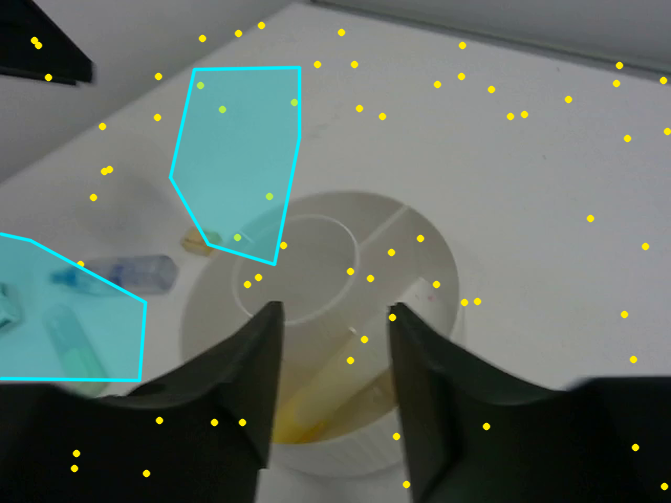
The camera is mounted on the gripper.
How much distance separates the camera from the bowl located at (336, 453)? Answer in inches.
6.9

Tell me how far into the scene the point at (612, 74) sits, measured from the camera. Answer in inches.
15.5

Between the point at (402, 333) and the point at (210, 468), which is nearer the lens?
point at (210, 468)

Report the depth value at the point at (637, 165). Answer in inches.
12.6

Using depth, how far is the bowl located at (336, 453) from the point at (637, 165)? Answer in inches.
12.5

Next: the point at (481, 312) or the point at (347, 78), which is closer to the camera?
point at (481, 312)

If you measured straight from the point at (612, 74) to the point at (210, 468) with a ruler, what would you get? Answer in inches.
19.0

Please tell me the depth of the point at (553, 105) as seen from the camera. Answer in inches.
15.3

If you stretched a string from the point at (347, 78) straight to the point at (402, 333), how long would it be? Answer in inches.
18.5

